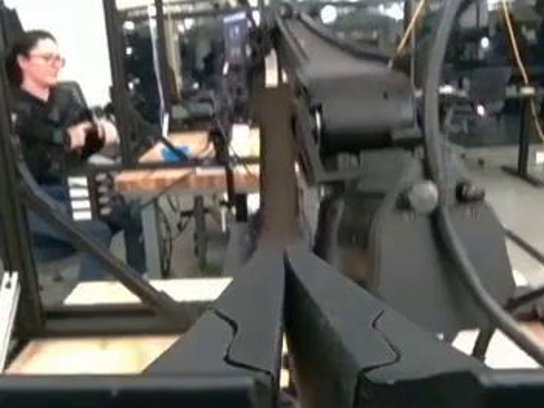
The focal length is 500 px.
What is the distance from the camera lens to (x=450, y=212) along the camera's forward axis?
21.9cm

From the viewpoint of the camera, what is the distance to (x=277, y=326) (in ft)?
0.230

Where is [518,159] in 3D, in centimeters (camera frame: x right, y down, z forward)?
(203.5, -36.8, 425.8)

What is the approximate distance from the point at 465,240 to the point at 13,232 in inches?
24.97

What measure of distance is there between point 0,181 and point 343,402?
698mm

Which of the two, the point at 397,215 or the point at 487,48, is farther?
the point at 487,48

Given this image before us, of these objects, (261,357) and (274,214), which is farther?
(274,214)

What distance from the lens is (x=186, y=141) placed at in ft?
7.141

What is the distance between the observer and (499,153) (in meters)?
4.608

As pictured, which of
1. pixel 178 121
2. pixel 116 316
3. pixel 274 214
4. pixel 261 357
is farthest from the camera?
pixel 178 121

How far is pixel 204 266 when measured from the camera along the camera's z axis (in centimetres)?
267.4

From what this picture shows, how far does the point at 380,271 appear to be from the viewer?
20.9 centimetres

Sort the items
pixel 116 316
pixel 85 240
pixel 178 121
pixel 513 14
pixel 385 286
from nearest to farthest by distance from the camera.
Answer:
pixel 385 286, pixel 85 240, pixel 116 316, pixel 178 121, pixel 513 14

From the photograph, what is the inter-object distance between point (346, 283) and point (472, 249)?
152 mm

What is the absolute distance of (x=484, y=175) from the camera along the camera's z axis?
4443 mm

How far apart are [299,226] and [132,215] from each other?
1402 millimetres

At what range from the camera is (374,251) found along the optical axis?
210 mm

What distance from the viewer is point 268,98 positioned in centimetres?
53.1

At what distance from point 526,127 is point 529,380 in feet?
15.084

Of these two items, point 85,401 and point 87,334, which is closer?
point 85,401

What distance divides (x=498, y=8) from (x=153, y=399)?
5.070 meters

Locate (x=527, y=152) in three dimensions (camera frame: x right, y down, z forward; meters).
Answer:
(2.085, -0.427, 4.203)

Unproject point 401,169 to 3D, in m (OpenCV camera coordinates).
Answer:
(0.056, -0.015, 0.223)
